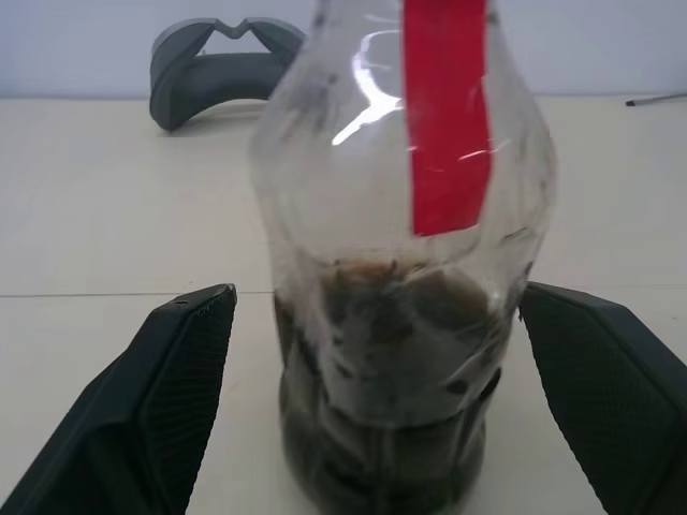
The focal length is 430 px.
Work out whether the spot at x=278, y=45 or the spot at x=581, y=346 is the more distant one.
the spot at x=278, y=45

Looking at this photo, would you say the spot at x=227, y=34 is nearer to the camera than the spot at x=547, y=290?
no

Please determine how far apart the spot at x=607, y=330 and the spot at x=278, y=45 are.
approximately 40.6 centimeters

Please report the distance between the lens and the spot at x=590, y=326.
approximately 7.3 centimeters

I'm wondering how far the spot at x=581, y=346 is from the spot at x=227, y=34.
approximately 43.5 centimeters

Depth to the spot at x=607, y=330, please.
approximately 7.0 centimeters

